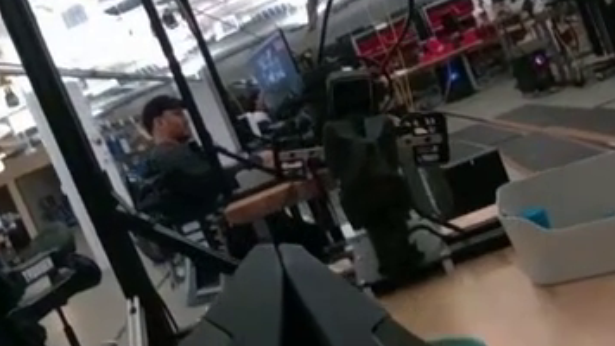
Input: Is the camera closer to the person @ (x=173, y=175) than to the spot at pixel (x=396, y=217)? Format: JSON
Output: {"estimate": false}
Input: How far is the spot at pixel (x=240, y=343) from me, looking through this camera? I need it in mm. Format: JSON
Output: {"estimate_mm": 65}
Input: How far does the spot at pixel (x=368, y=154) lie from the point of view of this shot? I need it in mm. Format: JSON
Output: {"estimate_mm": 581}
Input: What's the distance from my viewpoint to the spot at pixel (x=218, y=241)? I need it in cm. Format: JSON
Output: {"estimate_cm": 210.4}
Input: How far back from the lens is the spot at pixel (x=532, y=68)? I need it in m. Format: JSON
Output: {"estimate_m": 5.513}
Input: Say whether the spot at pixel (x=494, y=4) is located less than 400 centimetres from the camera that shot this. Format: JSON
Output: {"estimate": false}
